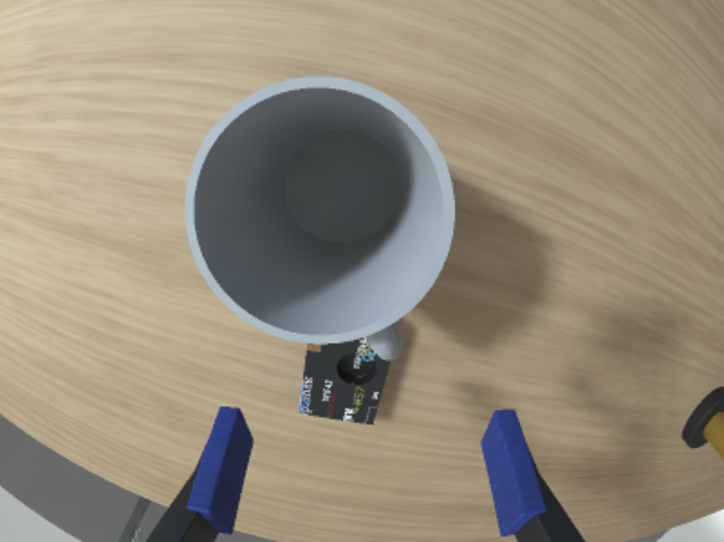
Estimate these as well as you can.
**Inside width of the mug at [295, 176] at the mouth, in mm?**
72

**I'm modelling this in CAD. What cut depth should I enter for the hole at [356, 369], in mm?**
10

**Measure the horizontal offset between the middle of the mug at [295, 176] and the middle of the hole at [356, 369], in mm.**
111

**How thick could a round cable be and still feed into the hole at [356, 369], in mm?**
25

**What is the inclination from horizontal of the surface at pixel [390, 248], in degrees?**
88

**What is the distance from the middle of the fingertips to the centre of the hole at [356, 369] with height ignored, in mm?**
54

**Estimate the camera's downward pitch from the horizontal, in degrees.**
71

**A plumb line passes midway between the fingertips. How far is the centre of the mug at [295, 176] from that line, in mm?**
58

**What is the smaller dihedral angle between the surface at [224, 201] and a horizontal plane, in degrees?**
89

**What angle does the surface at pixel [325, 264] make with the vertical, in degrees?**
3

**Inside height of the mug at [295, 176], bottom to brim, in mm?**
101

